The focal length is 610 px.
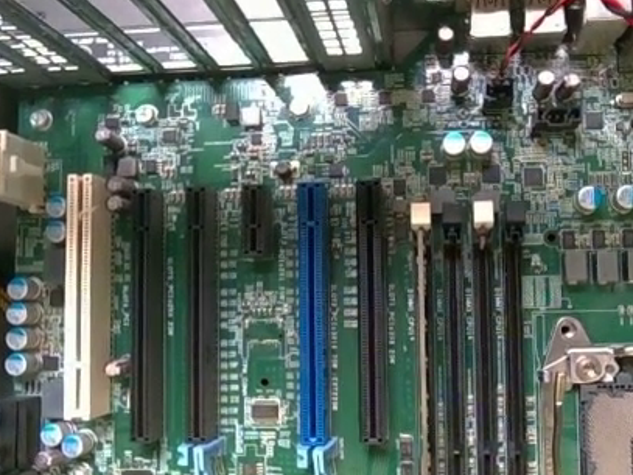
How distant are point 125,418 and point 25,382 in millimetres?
41

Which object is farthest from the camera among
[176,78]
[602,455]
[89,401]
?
[176,78]

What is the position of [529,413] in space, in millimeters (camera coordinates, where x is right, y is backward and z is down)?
(73, -200, 60)

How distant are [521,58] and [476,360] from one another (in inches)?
4.28

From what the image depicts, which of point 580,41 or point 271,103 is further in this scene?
point 271,103

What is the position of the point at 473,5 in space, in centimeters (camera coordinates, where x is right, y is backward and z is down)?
(5.3, -20.5, -7.8)

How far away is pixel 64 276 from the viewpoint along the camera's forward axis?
9.29 inches

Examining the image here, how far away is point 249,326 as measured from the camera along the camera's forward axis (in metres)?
0.22

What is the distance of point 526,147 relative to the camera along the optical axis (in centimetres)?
21.2

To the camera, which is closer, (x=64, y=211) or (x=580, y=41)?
(x=580, y=41)

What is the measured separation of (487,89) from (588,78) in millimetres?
41

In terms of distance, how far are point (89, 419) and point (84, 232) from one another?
65 mm

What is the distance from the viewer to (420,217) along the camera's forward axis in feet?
0.65

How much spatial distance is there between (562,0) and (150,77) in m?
0.15

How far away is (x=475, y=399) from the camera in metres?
0.20

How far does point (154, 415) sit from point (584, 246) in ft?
0.53

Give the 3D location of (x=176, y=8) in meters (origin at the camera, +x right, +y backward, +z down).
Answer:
(-0.041, -0.190, -0.067)

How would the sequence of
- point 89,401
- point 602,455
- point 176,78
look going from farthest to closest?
point 176,78 > point 89,401 > point 602,455

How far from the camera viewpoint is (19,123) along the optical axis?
0.25m

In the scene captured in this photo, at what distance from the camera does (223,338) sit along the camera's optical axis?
22.5cm

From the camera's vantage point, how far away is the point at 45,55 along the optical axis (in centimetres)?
22.4

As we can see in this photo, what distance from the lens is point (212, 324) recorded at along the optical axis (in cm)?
22.5
